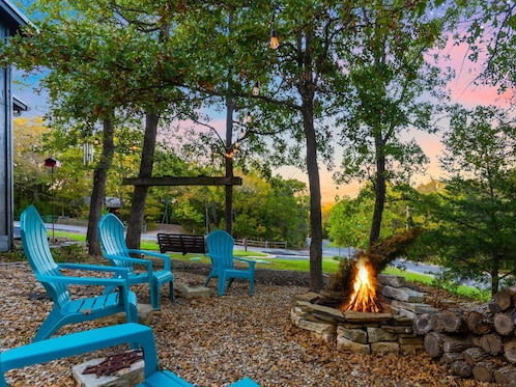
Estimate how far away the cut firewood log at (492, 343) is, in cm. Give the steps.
Endpoints: (479, 344), (502, 344)
True size ≈ 17.8 cm
Size in pixels = 502 - 479 = 23 px
Focal length ≈ 320 px
Depth = focal length * true size / size in pixels = 320 * 17.8 / 23 = 247.7 cm
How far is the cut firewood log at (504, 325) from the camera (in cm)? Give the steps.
Endpoints: (504, 313), (504, 335)
True size ≈ 16.8 cm
Size in pixels = 335 - 313 = 22 px
Depth = focal length * true size / size in pixels = 320 * 16.8 / 22 = 244.4 cm
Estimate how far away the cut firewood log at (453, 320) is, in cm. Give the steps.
Endpoints: (440, 323), (466, 323)
True size ≈ 21.6 cm
Size in pixels = 466 - 440 = 26 px
Depth = focal length * true size / size in pixels = 320 * 21.6 / 26 = 265.8 cm
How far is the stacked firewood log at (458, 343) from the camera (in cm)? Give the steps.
Endpoints: (442, 344), (473, 344)
True size ≈ 25.2 cm
Size in pixels = 473 - 442 = 31 px
Depth = focal length * true size / size in pixels = 320 * 25.2 / 31 = 260.1 cm
